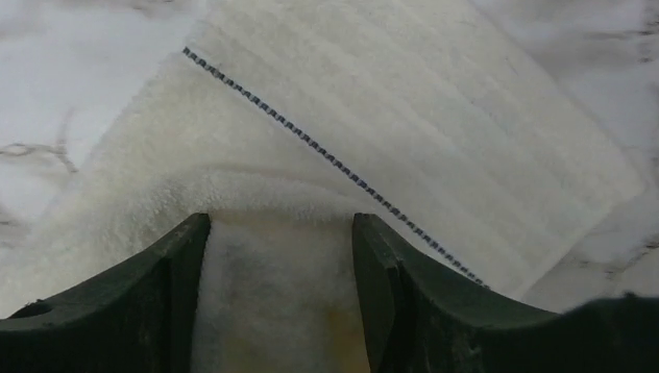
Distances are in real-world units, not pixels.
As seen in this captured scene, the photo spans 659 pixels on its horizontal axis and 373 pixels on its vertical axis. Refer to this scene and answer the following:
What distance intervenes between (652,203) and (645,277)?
28 mm

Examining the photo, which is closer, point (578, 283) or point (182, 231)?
point (182, 231)

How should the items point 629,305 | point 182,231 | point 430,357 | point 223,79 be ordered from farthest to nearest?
point 223,79
point 182,231
point 430,357
point 629,305

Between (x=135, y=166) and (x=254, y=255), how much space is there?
5.5 cm

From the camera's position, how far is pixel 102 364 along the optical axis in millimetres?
69

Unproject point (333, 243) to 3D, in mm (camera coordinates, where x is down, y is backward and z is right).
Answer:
(21, -167, 1)

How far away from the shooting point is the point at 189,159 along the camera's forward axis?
0.530 feet

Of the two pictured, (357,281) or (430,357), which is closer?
(430,357)

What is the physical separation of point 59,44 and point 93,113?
1.10 inches

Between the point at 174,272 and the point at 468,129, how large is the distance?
0.372 ft

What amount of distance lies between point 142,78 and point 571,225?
0.168m

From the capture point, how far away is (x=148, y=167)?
0.529 feet

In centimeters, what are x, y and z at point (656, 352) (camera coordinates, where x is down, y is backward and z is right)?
(1.2, -3.4, 2.3)

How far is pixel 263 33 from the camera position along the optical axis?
0.157 meters

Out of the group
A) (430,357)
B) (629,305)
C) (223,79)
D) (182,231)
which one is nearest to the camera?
(629,305)

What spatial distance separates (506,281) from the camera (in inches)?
6.89

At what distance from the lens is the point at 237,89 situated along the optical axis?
0.523ft

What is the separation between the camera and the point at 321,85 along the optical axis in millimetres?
160

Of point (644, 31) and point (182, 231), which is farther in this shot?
point (644, 31)

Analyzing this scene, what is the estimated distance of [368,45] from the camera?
0.159 meters

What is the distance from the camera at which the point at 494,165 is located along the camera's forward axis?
16.9 centimetres

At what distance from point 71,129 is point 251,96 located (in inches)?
2.75

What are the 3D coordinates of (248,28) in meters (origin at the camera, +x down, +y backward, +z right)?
(-0.056, -0.157, -0.029)
